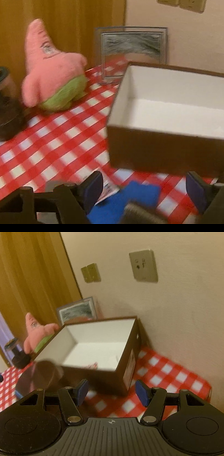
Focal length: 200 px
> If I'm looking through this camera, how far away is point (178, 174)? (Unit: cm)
~37.3 cm.
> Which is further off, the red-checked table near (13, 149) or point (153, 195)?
The red-checked table near (13, 149).
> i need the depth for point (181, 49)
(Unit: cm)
~59.7 cm.
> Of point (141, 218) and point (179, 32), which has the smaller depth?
Point (141, 218).
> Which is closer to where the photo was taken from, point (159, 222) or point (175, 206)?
Point (159, 222).
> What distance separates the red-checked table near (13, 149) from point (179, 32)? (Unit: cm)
~56.9 cm.
